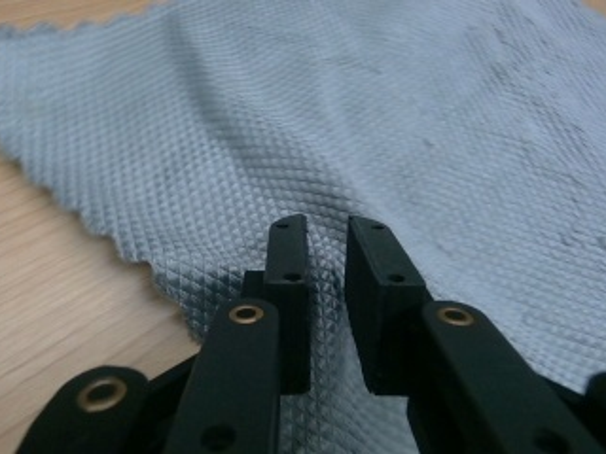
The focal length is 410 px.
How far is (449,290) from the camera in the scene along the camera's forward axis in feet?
0.472

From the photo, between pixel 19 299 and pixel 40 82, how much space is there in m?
0.079

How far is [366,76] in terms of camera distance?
0.195 m

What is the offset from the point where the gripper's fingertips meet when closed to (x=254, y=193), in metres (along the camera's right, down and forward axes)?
(-0.019, -0.017, 0.007)

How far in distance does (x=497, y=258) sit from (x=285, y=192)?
3.75 inches

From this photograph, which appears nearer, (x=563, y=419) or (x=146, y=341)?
(x=563, y=419)

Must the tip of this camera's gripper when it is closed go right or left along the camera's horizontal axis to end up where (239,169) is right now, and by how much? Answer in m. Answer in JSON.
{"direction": "left", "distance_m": 0.025}

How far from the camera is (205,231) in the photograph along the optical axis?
0.364ft

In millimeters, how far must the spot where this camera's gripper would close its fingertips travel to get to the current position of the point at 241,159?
41

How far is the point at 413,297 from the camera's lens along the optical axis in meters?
0.075

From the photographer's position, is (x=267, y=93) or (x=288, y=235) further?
(x=267, y=93)

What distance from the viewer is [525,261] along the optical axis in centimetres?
16.5

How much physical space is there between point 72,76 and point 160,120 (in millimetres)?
42

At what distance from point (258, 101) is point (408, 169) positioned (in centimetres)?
6.9

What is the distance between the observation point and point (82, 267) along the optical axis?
4.41 inches

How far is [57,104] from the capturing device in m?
0.136

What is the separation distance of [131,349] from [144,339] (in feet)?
0.034

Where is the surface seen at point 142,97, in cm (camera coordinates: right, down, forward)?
(-5.7, -4.6, 14.4)

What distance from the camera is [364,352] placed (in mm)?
80

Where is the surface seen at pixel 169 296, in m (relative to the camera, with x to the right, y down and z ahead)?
(-0.032, 0.016, 0.096)

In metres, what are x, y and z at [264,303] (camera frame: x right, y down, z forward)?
(-0.007, 0.014, 0.073)

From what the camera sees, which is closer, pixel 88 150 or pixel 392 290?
pixel 392 290

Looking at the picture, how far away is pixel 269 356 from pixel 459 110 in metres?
0.180

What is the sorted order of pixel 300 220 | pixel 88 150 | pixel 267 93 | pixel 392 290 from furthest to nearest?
pixel 267 93 > pixel 88 150 > pixel 300 220 > pixel 392 290

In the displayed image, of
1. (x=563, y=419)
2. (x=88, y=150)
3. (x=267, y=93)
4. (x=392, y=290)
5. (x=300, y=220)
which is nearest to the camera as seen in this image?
(x=563, y=419)

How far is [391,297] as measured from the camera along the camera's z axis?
74 millimetres

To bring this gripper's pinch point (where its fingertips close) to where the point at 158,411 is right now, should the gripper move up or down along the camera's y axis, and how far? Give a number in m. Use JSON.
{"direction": "down", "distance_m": 0.020}
